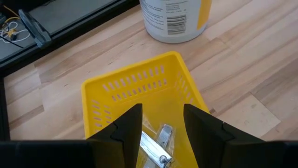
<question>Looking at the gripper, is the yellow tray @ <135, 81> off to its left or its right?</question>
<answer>left</answer>
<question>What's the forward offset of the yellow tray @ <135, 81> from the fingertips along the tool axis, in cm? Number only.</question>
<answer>7.6</answer>
